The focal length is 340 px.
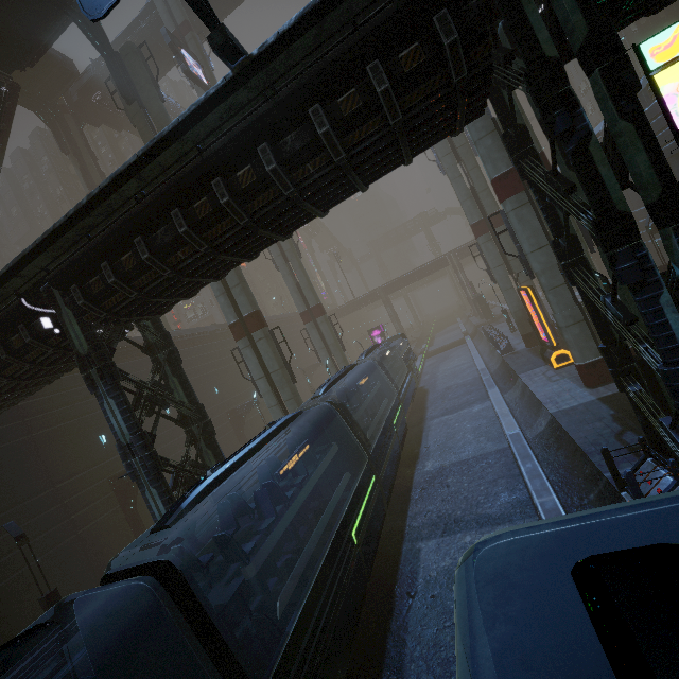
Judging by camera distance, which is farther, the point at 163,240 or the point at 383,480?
the point at 383,480

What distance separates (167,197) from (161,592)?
7.87 metres

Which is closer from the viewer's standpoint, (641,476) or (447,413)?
(641,476)

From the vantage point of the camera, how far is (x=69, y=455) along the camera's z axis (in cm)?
2016

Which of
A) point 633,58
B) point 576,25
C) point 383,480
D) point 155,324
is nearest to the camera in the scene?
point 576,25

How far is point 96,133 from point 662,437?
76206mm

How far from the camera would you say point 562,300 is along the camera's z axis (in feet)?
48.4

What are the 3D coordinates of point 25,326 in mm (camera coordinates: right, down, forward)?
(-9480, -401, 10266)

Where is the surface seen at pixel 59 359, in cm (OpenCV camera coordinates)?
(-968, 68, 1175)

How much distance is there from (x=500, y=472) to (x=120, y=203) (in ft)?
52.5

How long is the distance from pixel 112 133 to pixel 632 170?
7298 centimetres

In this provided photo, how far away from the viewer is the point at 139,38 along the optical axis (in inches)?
1299

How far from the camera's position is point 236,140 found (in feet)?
24.0

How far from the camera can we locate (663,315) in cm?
606

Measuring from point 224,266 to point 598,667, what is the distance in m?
10.5

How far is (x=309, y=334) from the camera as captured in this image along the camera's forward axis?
99.6 feet

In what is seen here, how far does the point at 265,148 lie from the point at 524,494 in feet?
44.2

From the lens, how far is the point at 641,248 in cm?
601

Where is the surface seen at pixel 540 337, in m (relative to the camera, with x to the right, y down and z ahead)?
(12.39, -0.10, 20.92)

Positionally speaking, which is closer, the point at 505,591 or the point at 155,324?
the point at 505,591

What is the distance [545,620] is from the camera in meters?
2.57

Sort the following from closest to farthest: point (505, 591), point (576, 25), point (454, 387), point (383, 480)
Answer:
1. point (505, 591)
2. point (576, 25)
3. point (383, 480)
4. point (454, 387)

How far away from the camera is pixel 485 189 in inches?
963
